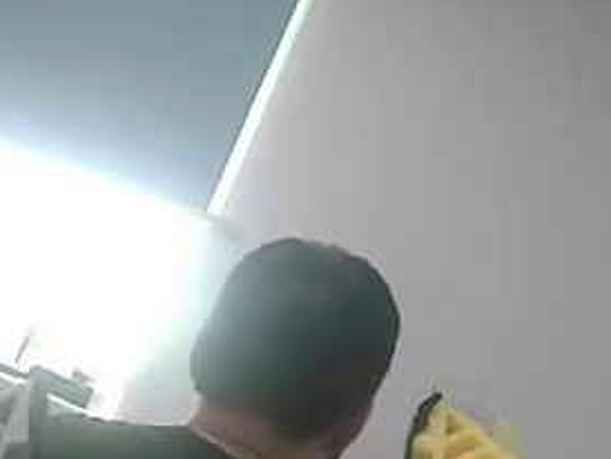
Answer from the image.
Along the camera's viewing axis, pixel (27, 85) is six feet out.
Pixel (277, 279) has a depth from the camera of three feet.
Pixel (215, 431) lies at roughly three feet from the camera.
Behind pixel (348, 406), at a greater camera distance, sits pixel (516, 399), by two feet.
